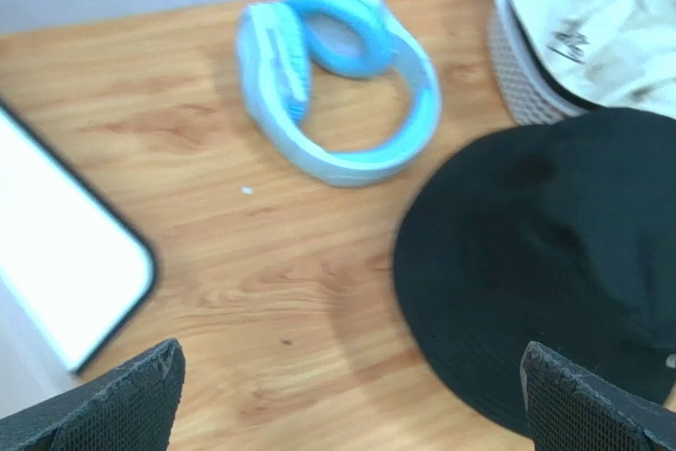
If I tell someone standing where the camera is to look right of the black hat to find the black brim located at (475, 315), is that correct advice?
no
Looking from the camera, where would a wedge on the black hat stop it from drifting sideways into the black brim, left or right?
left
